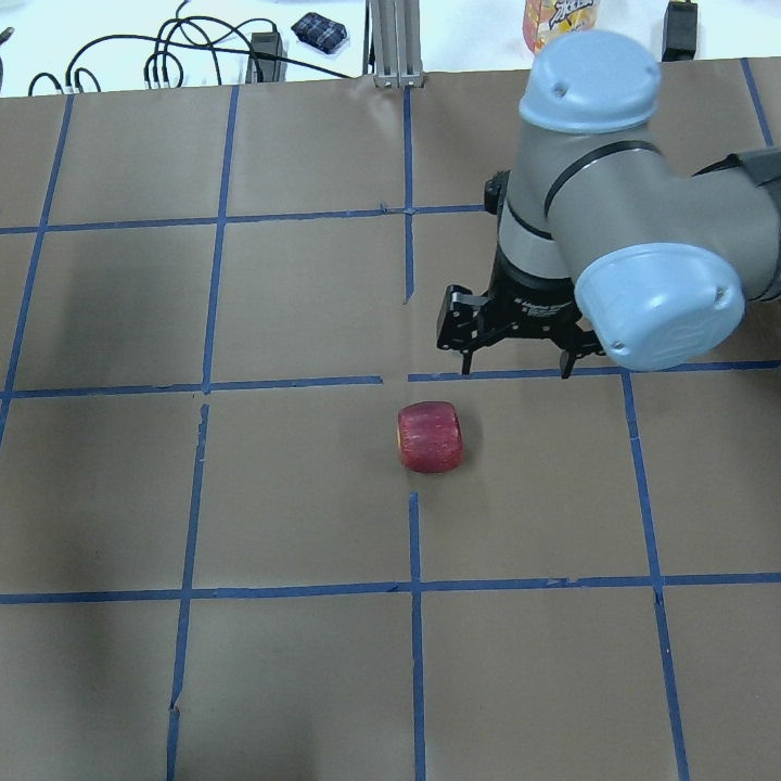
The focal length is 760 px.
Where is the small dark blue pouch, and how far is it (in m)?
(325, 35), 1.203 m
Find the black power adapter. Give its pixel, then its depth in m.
(679, 20), 1.177 m
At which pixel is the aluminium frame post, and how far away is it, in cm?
(394, 25), 97.3 cm
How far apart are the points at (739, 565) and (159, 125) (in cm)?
92.7
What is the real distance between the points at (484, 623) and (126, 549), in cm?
39.0
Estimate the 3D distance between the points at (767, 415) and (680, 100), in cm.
46.8
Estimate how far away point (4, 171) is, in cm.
104.7
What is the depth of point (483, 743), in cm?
71.6
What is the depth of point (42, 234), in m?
0.998
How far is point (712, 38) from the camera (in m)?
1.179
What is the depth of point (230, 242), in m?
0.979
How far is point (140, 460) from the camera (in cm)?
86.1
